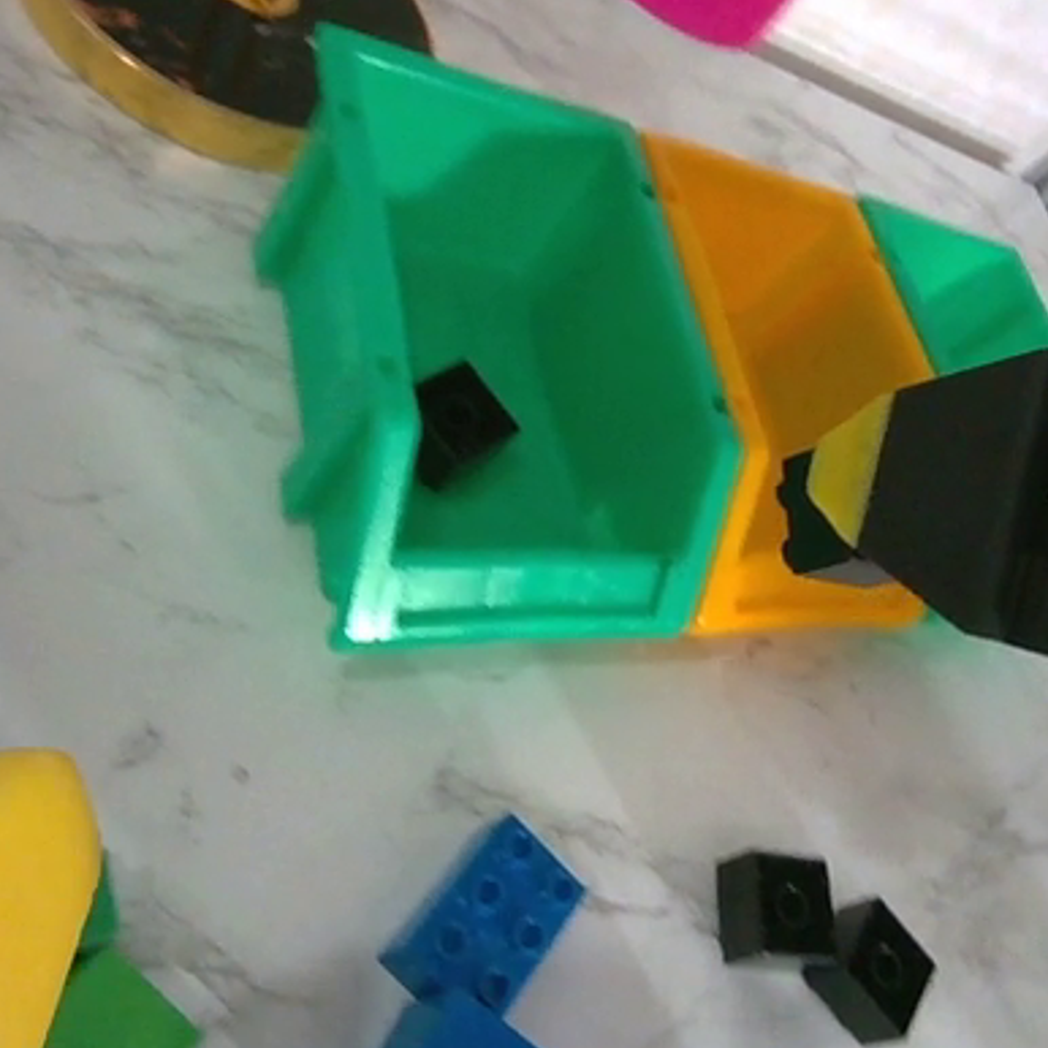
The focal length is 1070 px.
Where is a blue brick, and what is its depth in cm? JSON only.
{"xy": [476, 940], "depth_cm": 27.1}
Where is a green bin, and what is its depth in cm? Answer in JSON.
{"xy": [465, 215], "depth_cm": 39.5}
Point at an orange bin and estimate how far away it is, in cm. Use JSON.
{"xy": [796, 297], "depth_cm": 47.1}
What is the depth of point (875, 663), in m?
0.442
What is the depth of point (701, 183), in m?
0.411
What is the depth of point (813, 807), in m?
0.384
